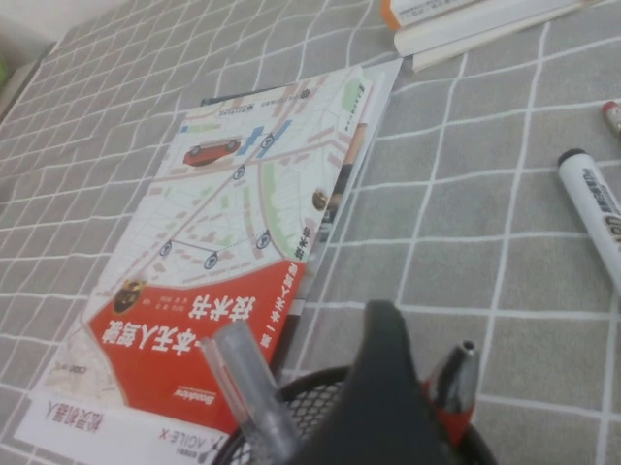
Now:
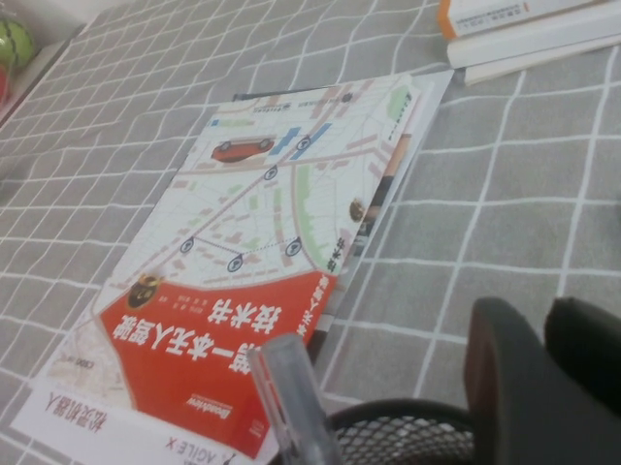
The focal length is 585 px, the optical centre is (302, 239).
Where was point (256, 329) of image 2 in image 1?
[233, 320]
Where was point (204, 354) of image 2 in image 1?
[187, 348]
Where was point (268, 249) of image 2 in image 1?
[240, 244]
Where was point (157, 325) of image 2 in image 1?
[142, 326]
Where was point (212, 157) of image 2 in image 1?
[184, 162]
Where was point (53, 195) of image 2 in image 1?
[37, 213]
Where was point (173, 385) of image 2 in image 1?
[160, 379]
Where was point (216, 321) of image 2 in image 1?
[197, 316]
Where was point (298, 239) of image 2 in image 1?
[267, 232]
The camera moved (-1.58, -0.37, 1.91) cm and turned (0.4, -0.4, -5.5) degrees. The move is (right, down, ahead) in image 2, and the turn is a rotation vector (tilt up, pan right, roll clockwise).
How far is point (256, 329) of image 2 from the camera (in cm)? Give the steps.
Match in image 1: (233, 320)
Lens distortion: small
Without the rotation = (233, 320) rotated by (-0.4, 0.4, 5.5) degrees = (229, 317)
Parallax in x = 229 − 256 = -27 px
Pixels from centre = 229 − 302 = -73 px
Depth = (focal length × move right − pixels from centre × move ahead) / parallax = (585 × (-1.58) − (-73) × 1.91) / (-27) = (-924.3 − (-139.43)) / (-27) = -784.87 / (-27) = 29.1 cm
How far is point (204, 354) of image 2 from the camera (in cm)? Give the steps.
Match in image 1: (187, 348)
Lens distortion: small
Without the rotation = (187, 348) rotated by (-0.4, 0.4, 5.5) degrees = (181, 341)
Parallax in x = 181 − 204 = -23 px
Pixels from centre = 181 − 302 = -121 px
Depth = (focal length × move right − pixels from centre × move ahead) / parallax = (585 × (-1.58) − (-121) × 1.91) / (-23) = (-924.3 − (-231.11)) / (-23) = -693.19 / (-23) = 30.1 cm
